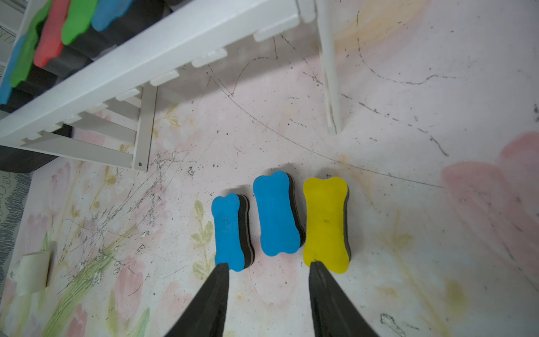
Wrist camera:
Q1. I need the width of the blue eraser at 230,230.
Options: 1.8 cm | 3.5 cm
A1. 3.5 cm

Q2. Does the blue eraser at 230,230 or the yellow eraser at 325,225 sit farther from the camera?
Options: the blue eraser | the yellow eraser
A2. the blue eraser

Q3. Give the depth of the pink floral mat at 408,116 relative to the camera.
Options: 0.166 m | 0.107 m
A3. 0.166 m

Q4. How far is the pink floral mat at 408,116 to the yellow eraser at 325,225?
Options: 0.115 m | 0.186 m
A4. 0.115 m

